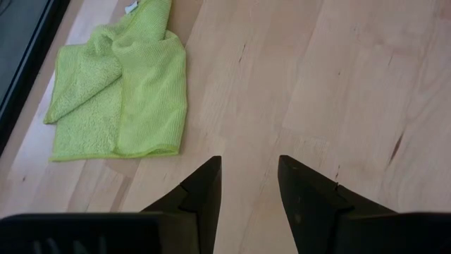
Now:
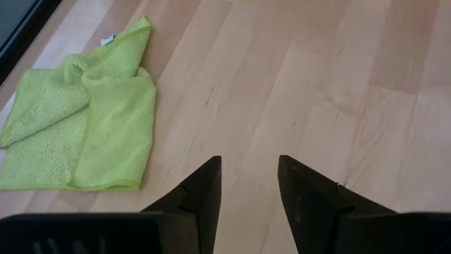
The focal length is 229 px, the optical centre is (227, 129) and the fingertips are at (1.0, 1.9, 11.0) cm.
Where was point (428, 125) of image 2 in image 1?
out of view
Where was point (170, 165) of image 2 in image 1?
[207, 128]
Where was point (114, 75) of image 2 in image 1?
[143, 40]
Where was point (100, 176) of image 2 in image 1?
[140, 143]
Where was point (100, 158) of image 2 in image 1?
[138, 126]
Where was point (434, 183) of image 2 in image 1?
out of view
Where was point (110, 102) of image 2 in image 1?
[141, 70]
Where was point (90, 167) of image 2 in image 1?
[130, 135]
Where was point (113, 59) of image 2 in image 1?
[139, 24]
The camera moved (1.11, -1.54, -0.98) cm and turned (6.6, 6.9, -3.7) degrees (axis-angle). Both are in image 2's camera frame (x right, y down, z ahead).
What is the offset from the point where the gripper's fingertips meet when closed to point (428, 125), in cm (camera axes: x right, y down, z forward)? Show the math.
Same point in image 1: out of view, so can't triangulate
Estimated depth ≈ 21.9 cm
Right of the camera ≈ 19.5 cm
Down from the camera ≈ -0.4 cm
Offset = (right, down, depth) - fingertips = (19.5, -0.4, 21.9) - (1.0, 1.9, 11.0) = (18.5, -2.3, 10.9) cm
If I closed now, would that point be between the fingertips? no
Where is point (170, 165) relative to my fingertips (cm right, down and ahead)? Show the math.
Same point in image 1: (207, 128)
Lens distortion: small
Corrected for the turn = (207, 128) rotated by (-6.6, -6.9, 3.7) degrees = (178, 152)
Parallax in y = 152 - 165 = -13 px
Pixels from centre = 152 - 129 = 23 px
Depth = (focal length × move down - pixels from centre × move ahead) / parallax = (229 × (-1.54) - 23 × (-0.98)) / (-13) = (-352.66 - (-22.54)) / (-13) = -330.12 / (-13) = 25.4 cm
Right of the camera = (x - centre x) × depth / focal length = (170 - 227) × 25.4 / 229 = -6.3 cm
Down from the camera = (y - centre y) × depth / focal length = (165 - 129) × 25.4 / 229 = 4.0 cm
Offset = (right, down, depth) - fingertips = (-6.3, 4.0, 25.4) - (1.0, 1.9, 11.0) = (-7.3, 2.1, 14.4) cm
If I closed now, would that point be between the fingertips? no
